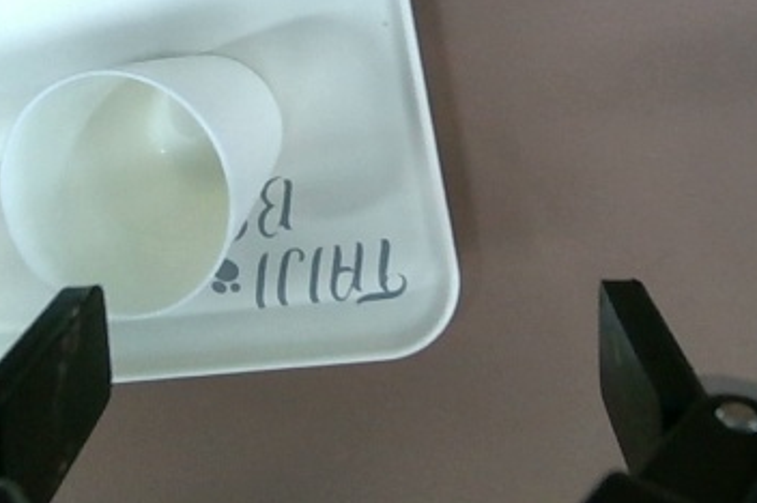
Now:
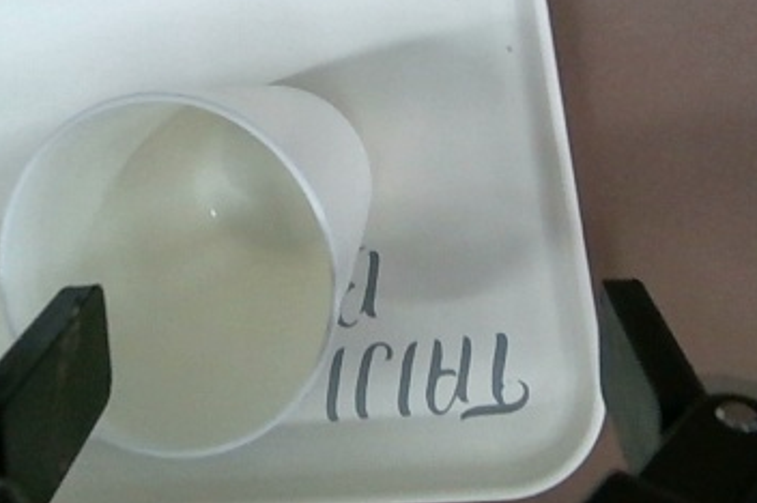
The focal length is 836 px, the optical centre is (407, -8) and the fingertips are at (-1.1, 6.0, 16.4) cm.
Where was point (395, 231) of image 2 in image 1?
[303, 164]
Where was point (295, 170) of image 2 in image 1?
[209, 131]
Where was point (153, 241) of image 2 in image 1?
[115, 174]
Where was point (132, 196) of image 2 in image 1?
[97, 141]
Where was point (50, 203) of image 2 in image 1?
[34, 147]
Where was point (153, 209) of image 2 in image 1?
[115, 150]
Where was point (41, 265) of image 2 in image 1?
[31, 197]
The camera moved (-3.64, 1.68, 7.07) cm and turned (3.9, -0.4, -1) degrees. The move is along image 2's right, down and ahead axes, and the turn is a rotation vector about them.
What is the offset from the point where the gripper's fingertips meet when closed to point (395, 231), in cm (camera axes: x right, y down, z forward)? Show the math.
Match in image 1: (303, 164)
Lens distortion: small
Corrected for the turn = (303, 164) rotated by (-3.9, 0.4, 1) degrees = (304, 222)
Shift in x = 304 - 395 = -91 px
Pixels from centre = 304 - 407 = -103 px
Depth = (focal length · move right - pixels from centre · move ahead) / shift = (836 · (-3.64) - (-103) · 7.07) / (-91) = (-3043.04 - (-728.21)) / (-91) = -2314.83 / (-91) = 25.4 cm
Right of the camera = (x - centre x) · depth / focal length = (395 - 407) · 25.4 / 836 = -0.4 cm
Down from the camera = (y - centre y) · depth / focal length = (231 - (-8)) · 25.4 / 836 = 7.3 cm
From the fingertips = (right, down, depth) - fingertips = (-0.4, 7.3, 25.4) - (-1.1, 6.0, 16.4) = (0.7, 1.3, 9.0) cm
Would closing now pinch that exact spot? no
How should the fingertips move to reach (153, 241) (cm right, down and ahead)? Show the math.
Match in image 1: (115, 174)
Lens distortion: small
Corrected for the turn = (115, 174) rotated by (-3.9, 0.4, 1) degrees = (113, 229)
Shift in x = 113 - 153 = -40 px
Pixels from centre = 113 - 407 = -294 px
Depth = (focal length · move right - pixels from centre · move ahead) / shift = (836 · (-3.64) - (-294) · 7.07) / (-40) = (-3043.04 - (-2078.58)) / (-40) = -964.46 / (-40) = 24.1 cm
Right of the camera = (x - centre x) · depth / focal length = (153 - 407) · 24.1 / 836 = -7.3 cm
Down from the camera = (y - centre y) · depth / focal length = (241 - (-8)) · 24.1 / 836 = 7.2 cm
From the fingertips = (right, down, depth) - fingertips = (-7.3, 7.2, 24.1) - (-1.1, 6.0, 16.4) = (-6.2, 1.2, 7.7) cm
Would closing now pinch that exact spot? no
